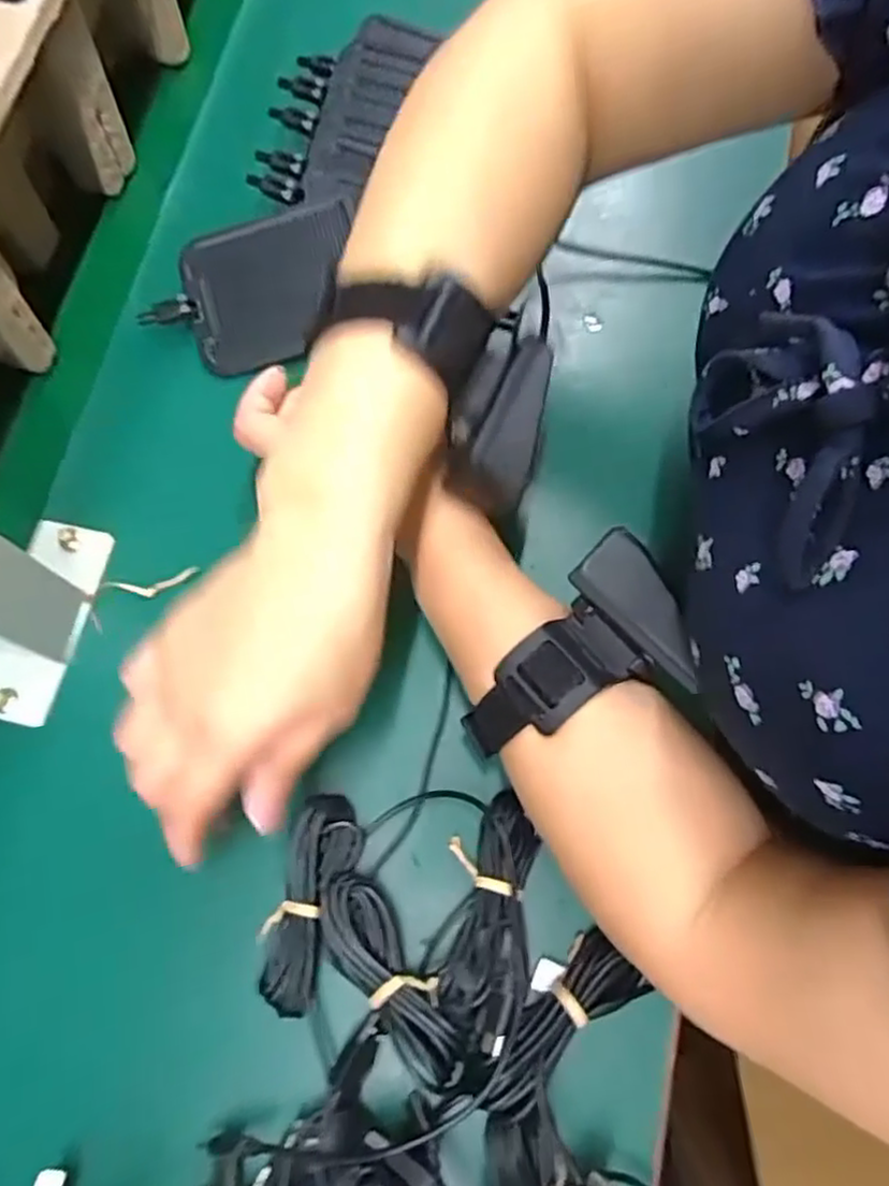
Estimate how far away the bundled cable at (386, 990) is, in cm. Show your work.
Edge pixels: (334, 878), (443, 1087)
Actual size ≈ 9.8 cm
Size in pixels = √((443 - 334)² + (1087 - 878)²) = 236 px
Focal length ≈ 740 px
Distance = focal length · actual size / size in pixels = 740 · 9.8 / 236 = 30.7 cm
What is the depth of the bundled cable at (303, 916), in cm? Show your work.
Edge pixels: (340, 795), (274, 1010)
Actual size ≈ 9.7 cm
Size in pixels = √((340 - 274)² + (1010 - 795)²) = 225 px
Distance = focal length · actual size / size in pixels = 740 · 9.7 / 225 = 31.9 cm
